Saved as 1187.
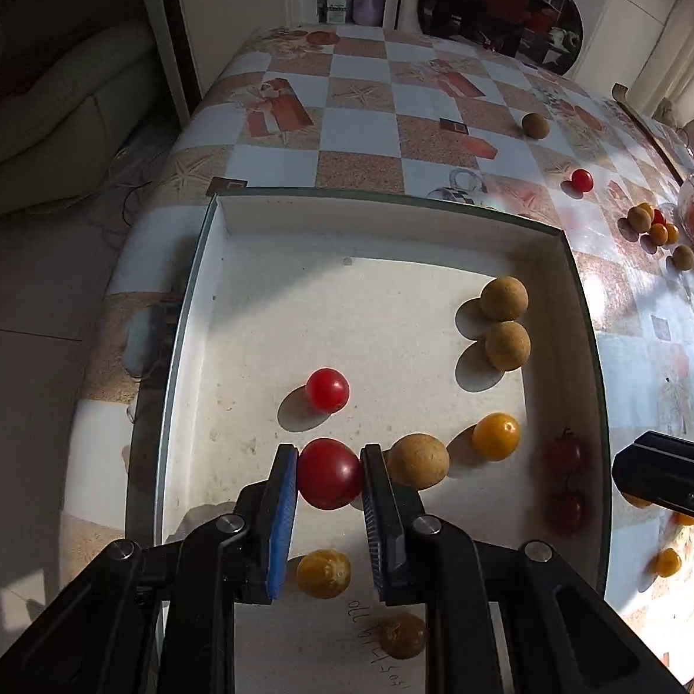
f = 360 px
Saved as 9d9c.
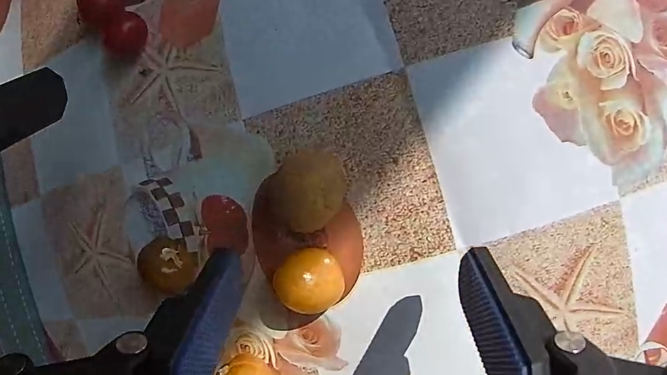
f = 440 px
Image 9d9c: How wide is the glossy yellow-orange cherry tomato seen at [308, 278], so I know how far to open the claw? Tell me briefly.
About 2.4 cm across.
